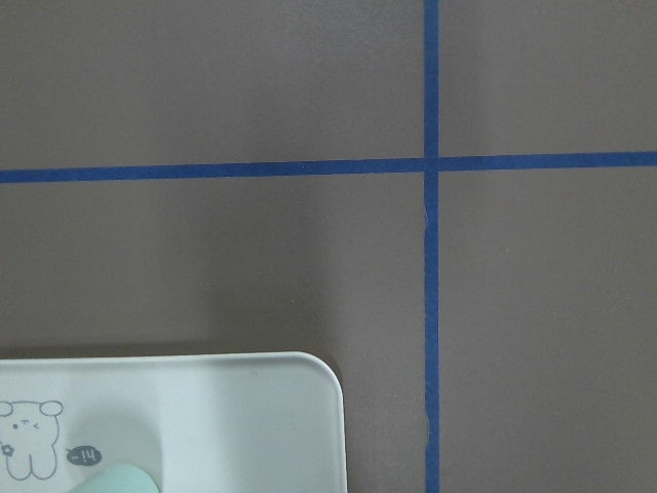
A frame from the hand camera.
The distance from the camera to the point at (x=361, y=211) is 35 centimetres.
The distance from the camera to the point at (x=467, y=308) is 35 centimetres.
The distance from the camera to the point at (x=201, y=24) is 35 centimetres.
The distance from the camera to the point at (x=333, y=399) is 35 centimetres.
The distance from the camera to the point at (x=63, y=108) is 36 centimetres.
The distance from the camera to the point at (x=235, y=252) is 36 centimetres.
